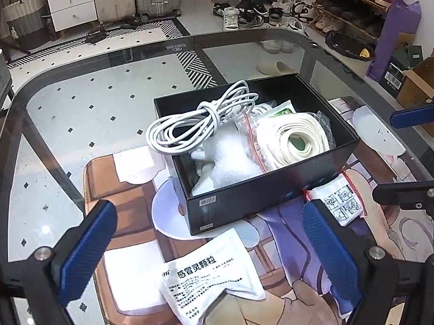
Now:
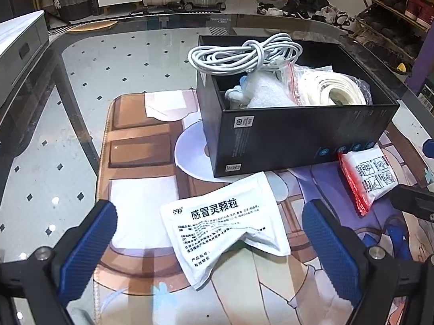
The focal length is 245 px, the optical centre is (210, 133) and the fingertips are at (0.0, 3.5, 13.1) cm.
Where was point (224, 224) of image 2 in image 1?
[207, 280]
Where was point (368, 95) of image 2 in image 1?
[329, 131]
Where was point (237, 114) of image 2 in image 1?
[200, 198]
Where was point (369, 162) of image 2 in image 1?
[333, 195]
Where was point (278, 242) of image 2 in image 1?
[254, 289]
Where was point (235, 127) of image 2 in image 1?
[201, 205]
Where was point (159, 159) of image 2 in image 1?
[139, 225]
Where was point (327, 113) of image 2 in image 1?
[285, 171]
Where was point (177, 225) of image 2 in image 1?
[167, 286]
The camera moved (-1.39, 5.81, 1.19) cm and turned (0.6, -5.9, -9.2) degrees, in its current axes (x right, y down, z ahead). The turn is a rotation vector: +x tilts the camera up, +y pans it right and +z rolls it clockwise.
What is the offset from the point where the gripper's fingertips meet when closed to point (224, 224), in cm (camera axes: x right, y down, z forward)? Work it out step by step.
Match in image 1: (207, 280)
Lens distortion: too large to triangulate
Depth by eye ~ 16.3 cm
Right of the camera ~ 1.0 cm
Down from the camera ~ 6.4 cm
From the fingertips = (right, down, depth) - fingertips = (1.0, 6.4, 16.3) - (0.0, 3.5, 13.1) = (1.0, 2.9, 3.2) cm
Between the fingers? no
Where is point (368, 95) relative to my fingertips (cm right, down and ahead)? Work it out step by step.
Match in image 1: (329, 131)
Lens distortion: too large to triangulate
Depth by eye ~ 21.1 cm
Right of the camera ~ 16.2 cm
Down from the camera ~ -3.9 cm
From the fingertips = (right, down, depth) - fingertips = (16.2, -3.9, 21.1) - (0.0, 3.5, 13.1) = (16.2, -7.4, 8.0) cm
Between the fingers? no
